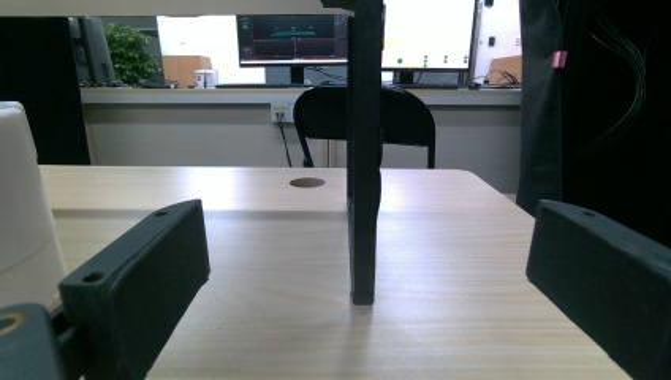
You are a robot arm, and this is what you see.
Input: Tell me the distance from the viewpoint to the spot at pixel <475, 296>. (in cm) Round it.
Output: 25 centimetres.
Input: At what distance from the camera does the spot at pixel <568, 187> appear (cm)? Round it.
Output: 126 centimetres.
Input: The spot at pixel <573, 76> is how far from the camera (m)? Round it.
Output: 1.15 metres.
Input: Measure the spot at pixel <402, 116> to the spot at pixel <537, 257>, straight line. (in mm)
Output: 914 millimetres.
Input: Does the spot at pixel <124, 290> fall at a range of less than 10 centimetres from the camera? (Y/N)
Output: Y.
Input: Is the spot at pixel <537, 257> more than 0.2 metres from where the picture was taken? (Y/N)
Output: N.
